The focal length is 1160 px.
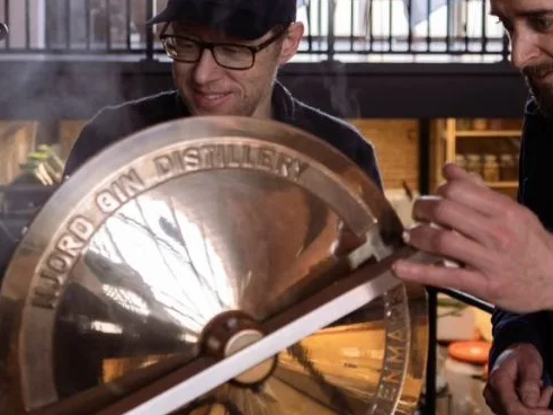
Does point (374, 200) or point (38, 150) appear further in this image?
point (38, 150)

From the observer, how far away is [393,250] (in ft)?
2.17

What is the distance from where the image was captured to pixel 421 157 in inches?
395

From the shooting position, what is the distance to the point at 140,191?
0.60m

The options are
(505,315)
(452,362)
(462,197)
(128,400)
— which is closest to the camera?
(128,400)

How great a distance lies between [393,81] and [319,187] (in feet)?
18.1

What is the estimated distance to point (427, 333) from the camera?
665 mm

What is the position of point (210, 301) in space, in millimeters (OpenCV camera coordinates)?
(-35, 49, 618)

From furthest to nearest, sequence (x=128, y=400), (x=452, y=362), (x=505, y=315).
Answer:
(x=452, y=362)
(x=505, y=315)
(x=128, y=400)

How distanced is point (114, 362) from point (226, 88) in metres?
1.12

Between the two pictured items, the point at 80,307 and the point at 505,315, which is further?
the point at 505,315

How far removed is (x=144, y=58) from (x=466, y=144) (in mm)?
4715

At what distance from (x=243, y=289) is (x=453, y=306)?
20.4 feet

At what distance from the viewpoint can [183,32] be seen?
1.70m

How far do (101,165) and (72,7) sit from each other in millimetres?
8709

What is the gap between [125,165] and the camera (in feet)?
1.95

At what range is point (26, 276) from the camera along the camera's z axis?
58cm

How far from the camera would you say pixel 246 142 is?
62 centimetres

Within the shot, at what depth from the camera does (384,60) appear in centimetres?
637

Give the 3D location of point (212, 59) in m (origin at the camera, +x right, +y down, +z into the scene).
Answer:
(-0.09, -0.22, 1.69)

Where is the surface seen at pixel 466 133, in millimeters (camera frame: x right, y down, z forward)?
(1635, -634, 9949)

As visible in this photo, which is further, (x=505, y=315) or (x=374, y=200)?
(x=505, y=315)
